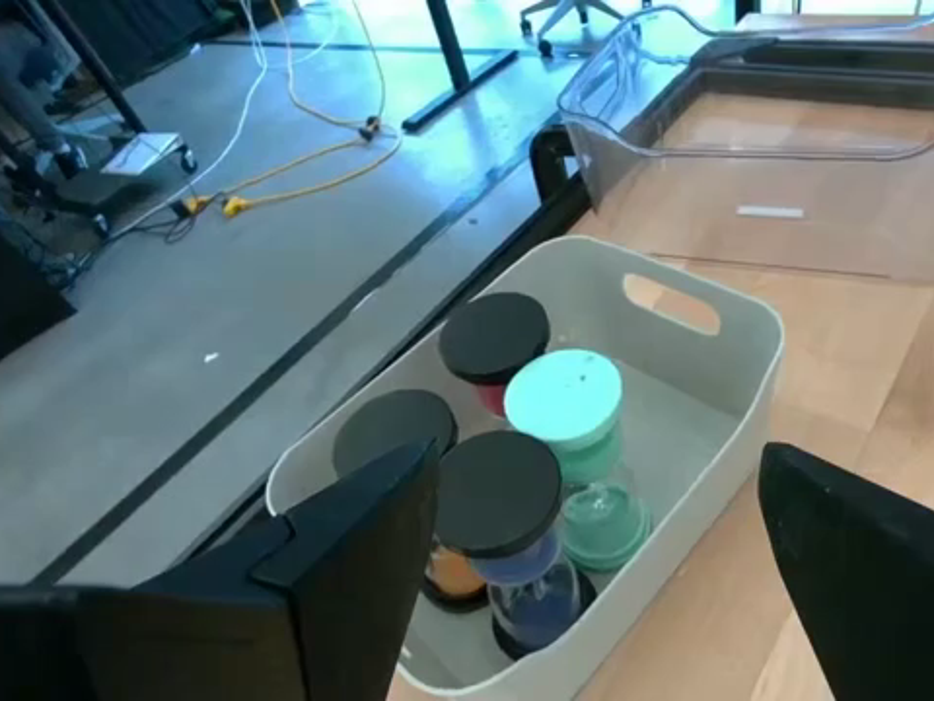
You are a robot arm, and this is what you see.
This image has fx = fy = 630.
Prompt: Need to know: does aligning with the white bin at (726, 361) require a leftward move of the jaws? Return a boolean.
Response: false

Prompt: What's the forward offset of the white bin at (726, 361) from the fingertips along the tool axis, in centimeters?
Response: 18.9 centimeters

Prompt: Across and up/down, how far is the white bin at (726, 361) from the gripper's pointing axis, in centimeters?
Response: 8.0 centimeters right / 5.0 centimeters down

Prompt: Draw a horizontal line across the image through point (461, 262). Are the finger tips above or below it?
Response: below

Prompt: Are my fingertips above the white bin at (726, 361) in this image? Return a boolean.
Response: false

